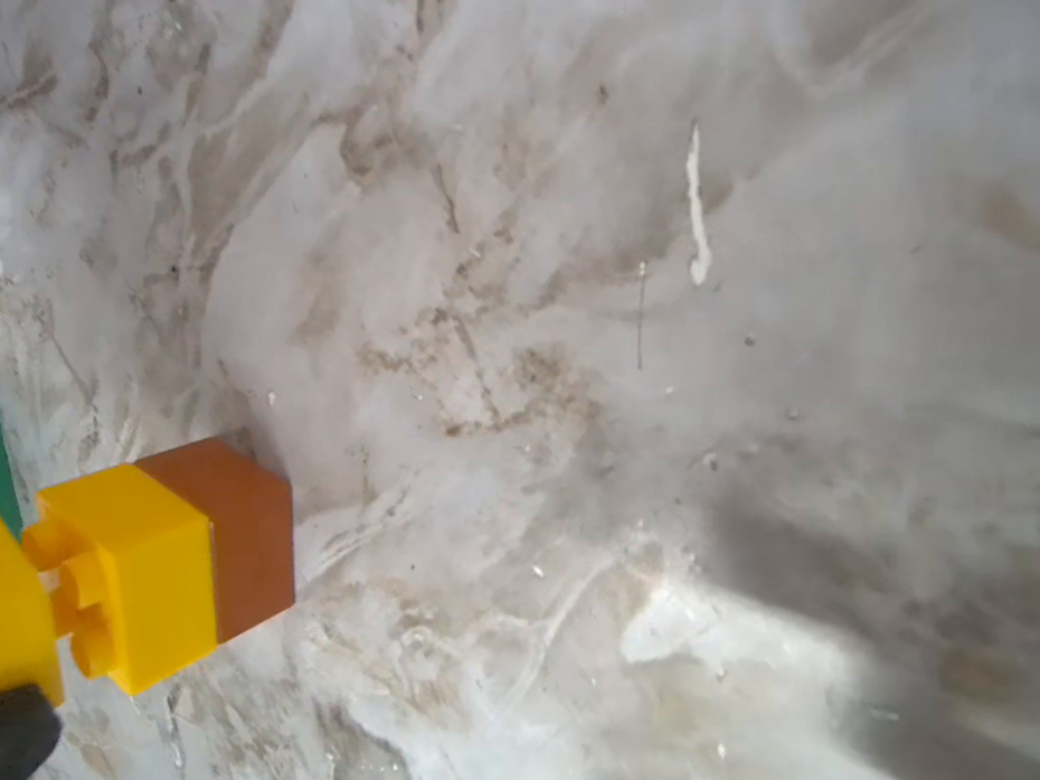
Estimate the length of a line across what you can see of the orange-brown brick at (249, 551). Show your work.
Physical span ≈ 4.2 cm
Edges: (197, 442), (279, 614)
Span in pixels = √((279 − 197)² + (614 − 442)²) = 191 px
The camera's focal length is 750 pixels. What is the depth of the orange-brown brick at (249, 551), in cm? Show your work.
Depth = focal length × physical span ÷ span in pixels = 750 × 4.2 ÷ 191 = 16.5 cm
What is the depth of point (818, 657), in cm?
10.5
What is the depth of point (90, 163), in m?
0.187
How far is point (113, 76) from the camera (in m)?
0.172
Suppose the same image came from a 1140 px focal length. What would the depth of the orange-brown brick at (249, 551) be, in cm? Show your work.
Depth = focal length × physical span ÷ span in pixels = 1140 × 4.2 ÷ 191 = 25.1 cm
